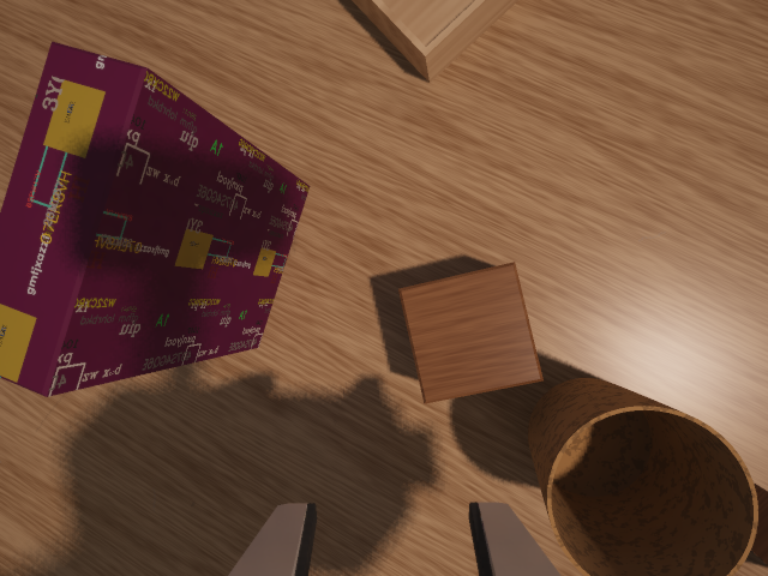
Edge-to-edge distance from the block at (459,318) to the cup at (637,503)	11mm
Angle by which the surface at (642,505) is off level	87°
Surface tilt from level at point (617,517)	87°
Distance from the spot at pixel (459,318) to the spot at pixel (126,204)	106mm
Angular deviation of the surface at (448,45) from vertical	1°
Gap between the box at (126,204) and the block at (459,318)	57mm
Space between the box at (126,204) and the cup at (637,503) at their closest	118mm
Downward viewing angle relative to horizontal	80°
